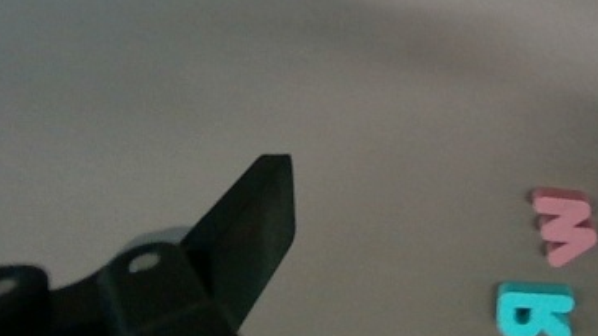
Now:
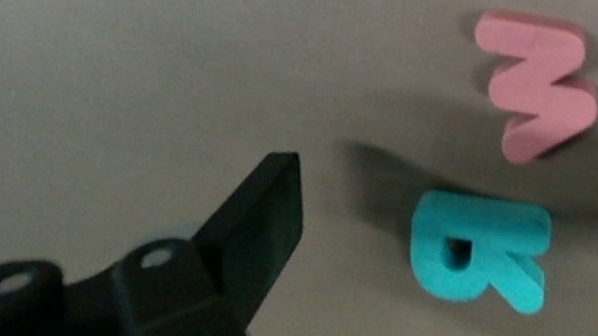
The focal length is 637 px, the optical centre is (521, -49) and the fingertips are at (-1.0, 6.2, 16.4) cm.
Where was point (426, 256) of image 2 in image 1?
[505, 319]
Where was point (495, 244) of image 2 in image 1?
[544, 309]
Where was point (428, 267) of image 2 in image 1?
[506, 324]
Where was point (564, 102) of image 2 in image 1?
[581, 235]
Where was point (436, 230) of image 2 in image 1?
[509, 304]
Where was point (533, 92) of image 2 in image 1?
[563, 231]
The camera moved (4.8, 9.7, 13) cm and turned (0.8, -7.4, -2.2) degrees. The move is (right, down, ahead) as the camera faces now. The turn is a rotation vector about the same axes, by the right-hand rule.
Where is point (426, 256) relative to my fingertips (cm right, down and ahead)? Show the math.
Same point in image 1: (505, 319)
Lens distortion: small
With the camera's turn undone = (505, 319) rotated by (-0.8, 7.4, 2.2) degrees = (573, 333)
Shift in x = 573 - 426 = 147 px
Pixels from centre = 573 - 521 = 52 px
Depth = (focal length * move right - pixels from centre * move ahead) / shift = (637 * 4.8 - 52 * 13) / 147 = (3057.6 - 676) / 147 = 2381.6 / 147 = 16.2 cm
Right of the camera = (x - centre x) * depth / focal length = (426 - 521) * 16.2 / 637 = -2.4 cm
Down from the camera = (y - centre y) * depth / focal length = (256 - (-49)) * 16.2 / 637 = 7.8 cm
Offset = (right, down, depth) - fingertips = (-2.4, 7.8, 16.2) - (-1.0, 6.2, 16.4) = (-1.4, 1.6, -0.2) cm
Is that point where the fingertips would close? maybe
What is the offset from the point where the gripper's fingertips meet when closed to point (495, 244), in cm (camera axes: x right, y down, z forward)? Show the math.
Same point in image 1: (544, 309)
Lens distortion: small
With the camera's turn undone = (544, 309) rotated by (-0.8, 7.4, 2.2) degrees = (613, 327)
Shift in x = 613 - 495 = 118 px
Pixels from centre = 613 - 521 = 92 px
Depth = (focal length * move right - pixels from centre * move ahead) / shift = (637 * 4.8 - 92 * 13) / 118 = (3057.6 - 1196) / 118 = 1861.6 / 118 = 15.8 cm
Right of the camera = (x - centre x) * depth / focal length = (495 - 521) * 15.8 / 637 = -0.6 cm
Down from the camera = (y - centre y) * depth / focal length = (244 - (-49)) * 15.8 / 637 = 7.3 cm
Offset = (right, down, depth) - fingertips = (-0.6, 7.3, 15.8) - (-1.0, 6.2, 16.4) = (0.4, 1.1, -0.6) cm
Is that point where the fingertips would close? maybe
